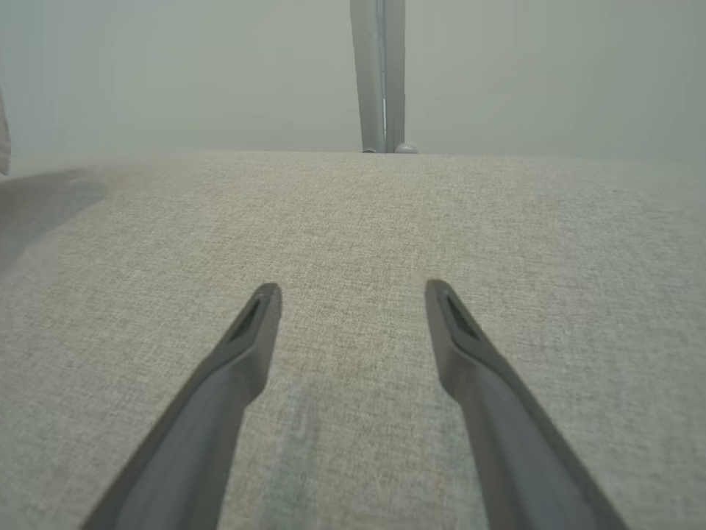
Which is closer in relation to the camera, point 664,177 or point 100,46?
point 664,177

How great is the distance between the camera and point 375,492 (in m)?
0.105

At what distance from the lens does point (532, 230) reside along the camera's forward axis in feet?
0.636

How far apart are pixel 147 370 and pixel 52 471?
43 mm

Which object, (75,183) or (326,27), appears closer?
(75,183)

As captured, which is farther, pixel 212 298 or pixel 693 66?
pixel 693 66

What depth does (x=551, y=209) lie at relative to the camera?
0.690 feet

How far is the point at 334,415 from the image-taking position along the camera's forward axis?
0.403 feet

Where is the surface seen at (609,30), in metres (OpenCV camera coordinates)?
(0.313, -0.286, 0.438)

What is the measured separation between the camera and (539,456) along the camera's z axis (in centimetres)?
6.2

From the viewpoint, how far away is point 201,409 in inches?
2.62

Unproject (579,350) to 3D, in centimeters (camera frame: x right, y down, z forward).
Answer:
(8.4, 3.2, 13.6)

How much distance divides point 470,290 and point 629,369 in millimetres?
62

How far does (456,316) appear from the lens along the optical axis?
94 millimetres

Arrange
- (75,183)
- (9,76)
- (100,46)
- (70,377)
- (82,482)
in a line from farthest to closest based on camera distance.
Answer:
(9,76), (100,46), (75,183), (70,377), (82,482)

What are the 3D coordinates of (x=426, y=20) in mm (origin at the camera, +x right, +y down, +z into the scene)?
(100, -329, 486)

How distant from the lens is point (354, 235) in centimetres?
20.1

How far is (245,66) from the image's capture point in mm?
575

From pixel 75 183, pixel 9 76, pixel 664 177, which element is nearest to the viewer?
pixel 664 177

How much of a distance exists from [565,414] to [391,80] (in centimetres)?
54.1

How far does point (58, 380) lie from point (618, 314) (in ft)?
0.752

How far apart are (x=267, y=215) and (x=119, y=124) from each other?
0.692 metres

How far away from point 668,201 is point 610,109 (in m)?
0.367
